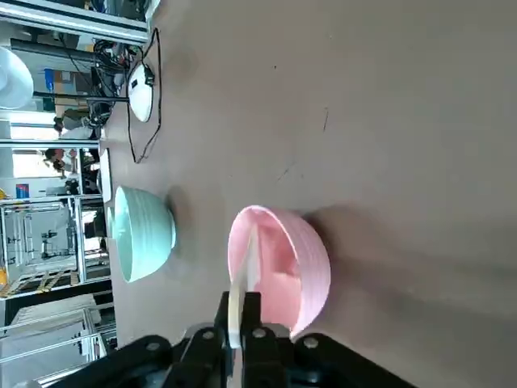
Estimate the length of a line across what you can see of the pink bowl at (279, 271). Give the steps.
Actual size: about 11.4 cm
Edge pixels: (238, 214), (319, 312)
Size in pixels = sqrt((319 - 238)^2 + (312 - 214)^2) = 127 px
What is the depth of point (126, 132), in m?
1.047
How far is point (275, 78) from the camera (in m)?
0.331
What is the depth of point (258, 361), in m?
0.088
